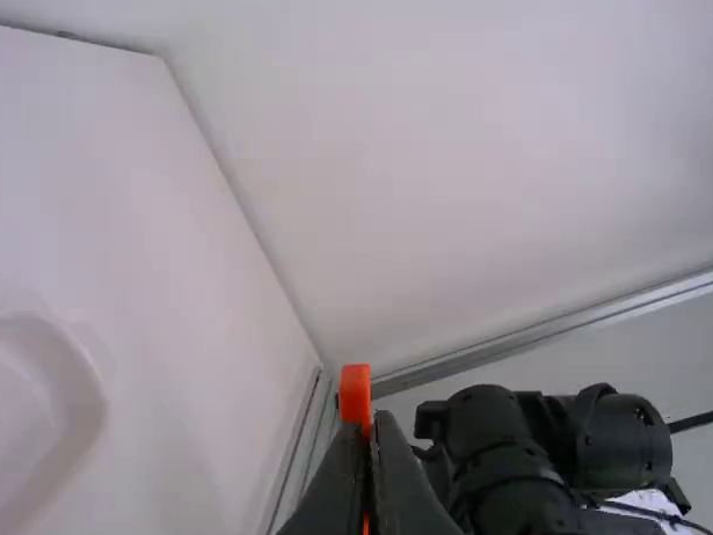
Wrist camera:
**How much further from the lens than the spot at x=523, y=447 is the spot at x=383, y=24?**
Something like 0.547 m.

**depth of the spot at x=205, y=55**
I'd estimate 0.843 m.

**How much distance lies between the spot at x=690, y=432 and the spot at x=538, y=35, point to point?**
About 0.687 m, straight-line.

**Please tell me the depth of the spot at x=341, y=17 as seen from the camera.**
It's about 0.791 m away.

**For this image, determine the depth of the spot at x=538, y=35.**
Approximately 0.761 m.

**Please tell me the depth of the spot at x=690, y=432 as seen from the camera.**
Depth: 0.681 m.

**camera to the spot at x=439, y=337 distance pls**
Somewhere near 0.974 m.

